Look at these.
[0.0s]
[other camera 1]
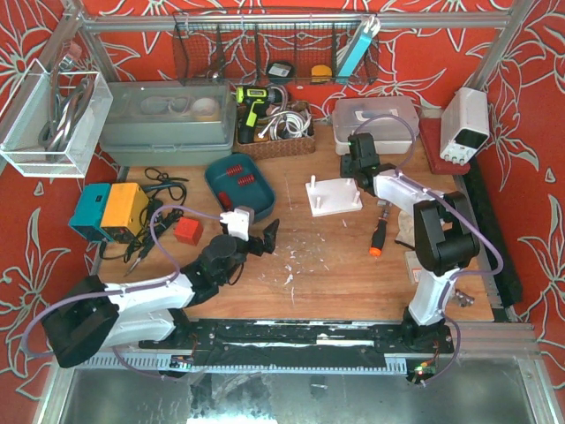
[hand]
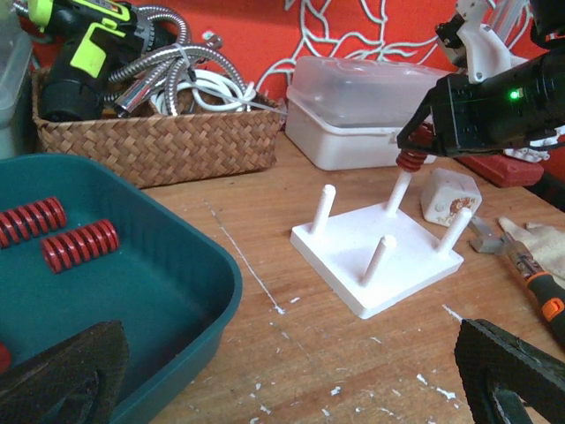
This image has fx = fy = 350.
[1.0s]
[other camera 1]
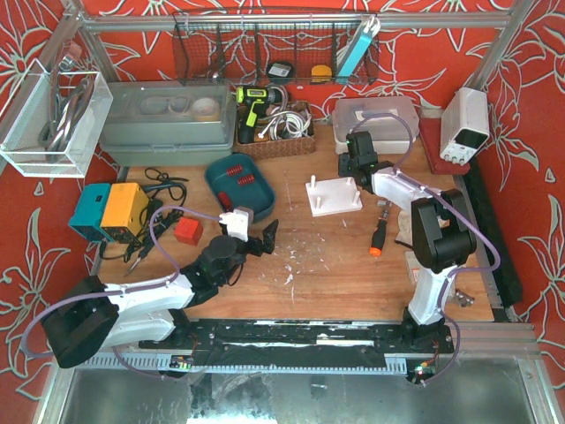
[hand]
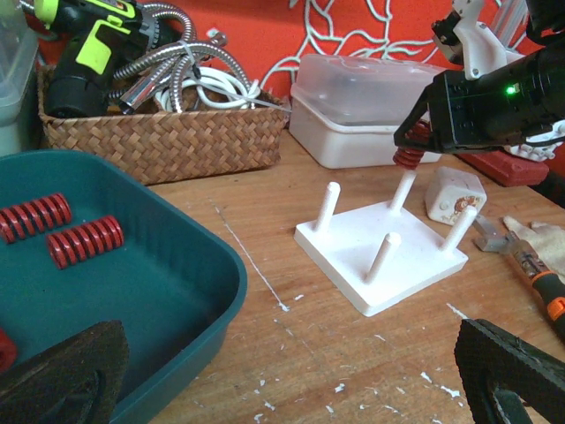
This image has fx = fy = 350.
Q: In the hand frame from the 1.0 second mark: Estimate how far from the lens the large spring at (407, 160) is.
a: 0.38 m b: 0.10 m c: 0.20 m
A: a
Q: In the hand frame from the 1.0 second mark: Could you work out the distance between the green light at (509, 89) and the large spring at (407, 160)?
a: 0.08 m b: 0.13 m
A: b
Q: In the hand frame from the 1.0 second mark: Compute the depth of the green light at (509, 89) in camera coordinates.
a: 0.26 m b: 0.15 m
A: a
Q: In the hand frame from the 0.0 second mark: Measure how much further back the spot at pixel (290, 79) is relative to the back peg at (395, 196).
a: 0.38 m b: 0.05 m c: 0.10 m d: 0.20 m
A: d
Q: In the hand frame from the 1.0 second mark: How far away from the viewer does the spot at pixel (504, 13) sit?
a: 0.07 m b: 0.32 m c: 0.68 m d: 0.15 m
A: c
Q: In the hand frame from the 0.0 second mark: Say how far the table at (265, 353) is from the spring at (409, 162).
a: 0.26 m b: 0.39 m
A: a
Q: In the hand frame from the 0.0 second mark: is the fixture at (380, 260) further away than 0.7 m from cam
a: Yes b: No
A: b
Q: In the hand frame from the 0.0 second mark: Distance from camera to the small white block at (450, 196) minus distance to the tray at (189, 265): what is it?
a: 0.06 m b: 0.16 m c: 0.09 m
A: b
